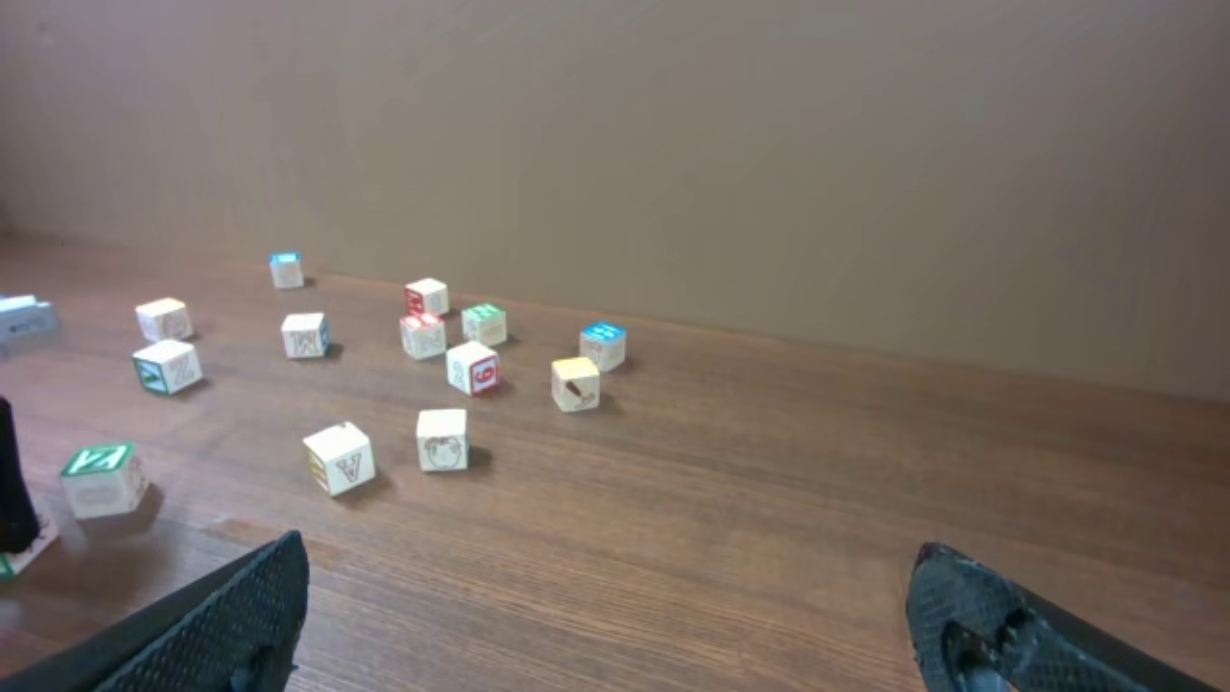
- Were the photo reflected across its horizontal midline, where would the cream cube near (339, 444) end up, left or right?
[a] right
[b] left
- b
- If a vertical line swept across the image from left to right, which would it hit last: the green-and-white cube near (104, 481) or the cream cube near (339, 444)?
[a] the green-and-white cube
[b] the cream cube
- b
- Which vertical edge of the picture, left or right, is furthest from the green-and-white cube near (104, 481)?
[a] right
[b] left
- a
